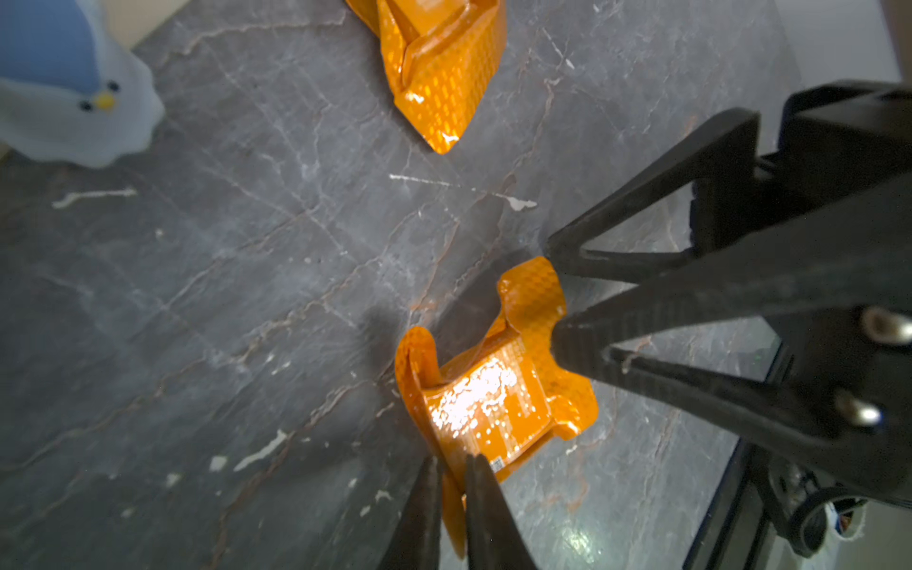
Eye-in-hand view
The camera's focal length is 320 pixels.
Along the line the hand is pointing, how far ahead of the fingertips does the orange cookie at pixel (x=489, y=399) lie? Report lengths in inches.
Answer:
0.5 inches.
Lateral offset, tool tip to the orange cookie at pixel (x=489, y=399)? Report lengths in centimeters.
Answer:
1.2 centimeters to the right.
